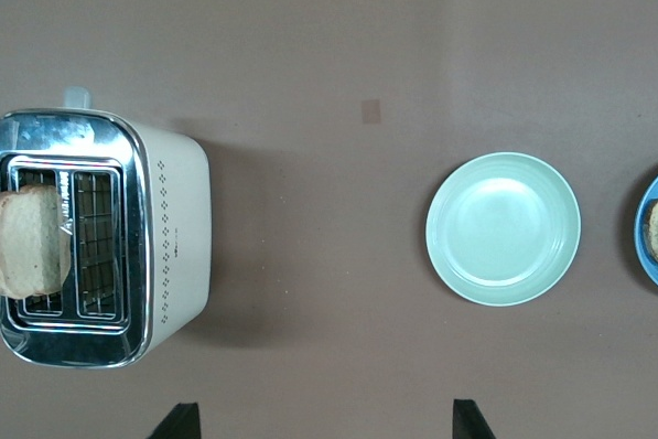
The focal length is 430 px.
### Work out how much the end effector should move sideways and vertically to point at the toaster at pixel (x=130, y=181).
Left 19.6cm and up 10.4cm.

### Distance from the jaw tips to the toaster along the approach axis?
23.4cm.

